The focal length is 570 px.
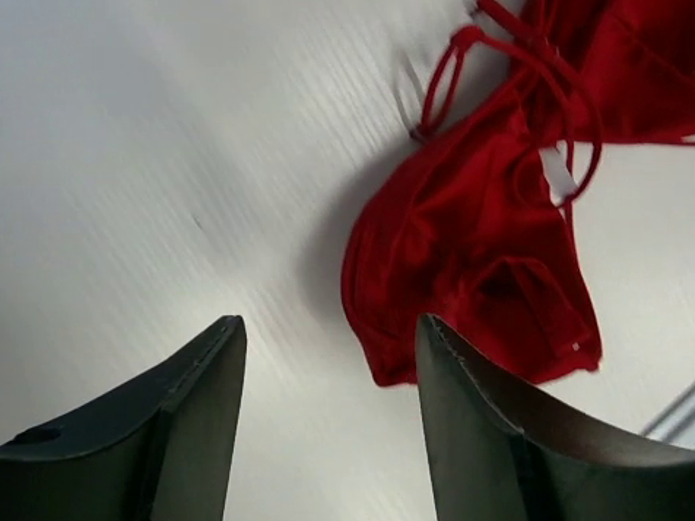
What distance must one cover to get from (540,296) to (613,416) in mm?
145

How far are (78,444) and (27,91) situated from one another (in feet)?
0.630

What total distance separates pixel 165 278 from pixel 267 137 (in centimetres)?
7.6

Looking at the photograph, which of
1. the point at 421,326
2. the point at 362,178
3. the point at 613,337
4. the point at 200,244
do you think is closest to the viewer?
the point at 421,326

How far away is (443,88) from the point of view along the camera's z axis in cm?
28.1

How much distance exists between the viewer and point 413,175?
253 mm

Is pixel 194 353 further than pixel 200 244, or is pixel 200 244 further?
pixel 200 244

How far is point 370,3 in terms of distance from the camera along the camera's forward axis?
0.851ft

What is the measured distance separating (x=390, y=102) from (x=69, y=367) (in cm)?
18.7

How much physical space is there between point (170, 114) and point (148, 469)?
0.190 metres

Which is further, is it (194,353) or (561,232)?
(561,232)

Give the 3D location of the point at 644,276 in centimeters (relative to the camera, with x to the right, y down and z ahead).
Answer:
(18.2, 1.0, 35.6)

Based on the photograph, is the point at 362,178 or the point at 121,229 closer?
the point at 121,229

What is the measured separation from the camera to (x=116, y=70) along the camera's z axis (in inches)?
8.83

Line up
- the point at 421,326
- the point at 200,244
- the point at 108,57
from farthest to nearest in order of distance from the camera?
the point at 200,244
the point at 108,57
the point at 421,326

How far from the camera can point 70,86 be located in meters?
0.219

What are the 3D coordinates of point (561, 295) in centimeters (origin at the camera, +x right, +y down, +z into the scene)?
(9.9, 1.6, 26.8)

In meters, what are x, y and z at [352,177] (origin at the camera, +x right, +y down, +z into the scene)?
(0.002, -0.039, 0.271)

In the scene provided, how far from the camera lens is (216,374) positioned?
0.115 meters

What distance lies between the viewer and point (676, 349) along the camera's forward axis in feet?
1.240

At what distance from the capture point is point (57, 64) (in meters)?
0.216

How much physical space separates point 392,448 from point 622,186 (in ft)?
0.658

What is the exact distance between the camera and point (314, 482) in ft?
0.958
